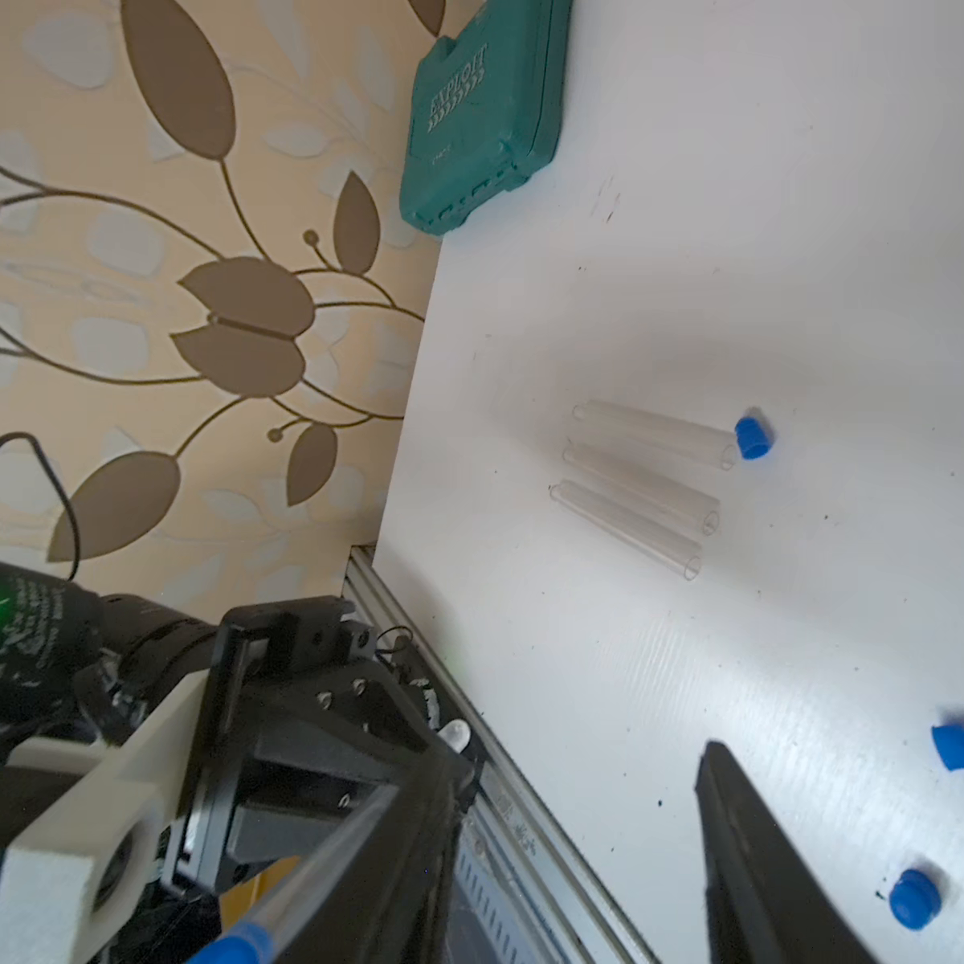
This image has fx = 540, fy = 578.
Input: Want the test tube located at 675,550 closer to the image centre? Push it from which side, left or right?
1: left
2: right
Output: 2
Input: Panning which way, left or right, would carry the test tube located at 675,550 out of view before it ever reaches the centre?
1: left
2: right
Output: 1
